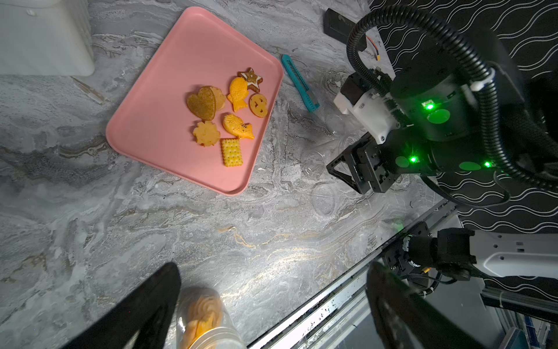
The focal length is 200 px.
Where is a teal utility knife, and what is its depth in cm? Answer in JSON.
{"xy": [298, 82], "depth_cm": 45.6}
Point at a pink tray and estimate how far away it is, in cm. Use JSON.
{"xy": [182, 75], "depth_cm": 34.8}
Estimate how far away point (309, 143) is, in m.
0.443
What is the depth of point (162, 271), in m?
0.086
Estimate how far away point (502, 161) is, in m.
0.166
